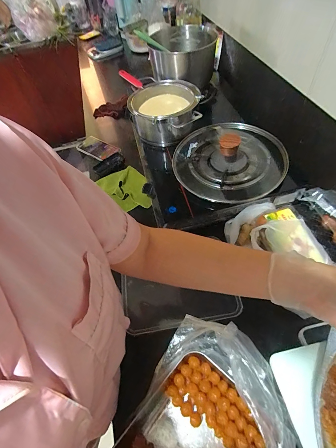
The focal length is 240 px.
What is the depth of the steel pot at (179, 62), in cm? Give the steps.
Opposite edges: (149, 56), (215, 56)
Physical size ≈ 21.8 cm
Size in pixels = 215 - 149 = 66 px
Depth = focal length * physical size / size in pixels = 240 * 21.8 / 66 = 79.3 cm
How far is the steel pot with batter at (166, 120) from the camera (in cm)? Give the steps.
Opposite edges: (130, 114), (201, 114)
Physical size ≈ 21.4 cm
Size in pixels = 201 - 130 = 71 px
Depth = focal length * physical size / size in pixels = 240 * 21.4 / 71 = 72.3 cm
